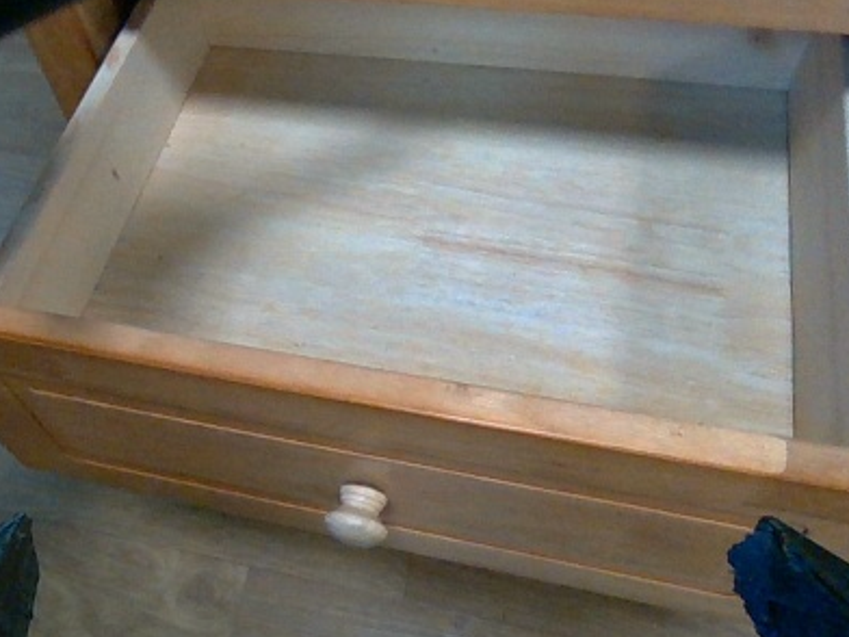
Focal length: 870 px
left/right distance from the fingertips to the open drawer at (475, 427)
Right 4.4 centimeters
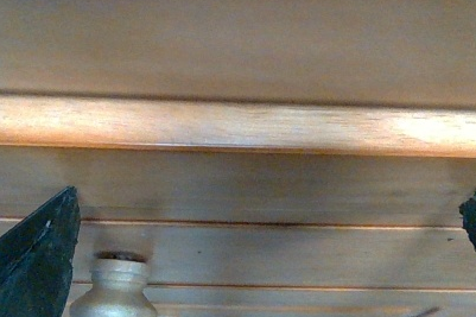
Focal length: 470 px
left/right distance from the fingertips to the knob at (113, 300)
Left 3.7 centimeters
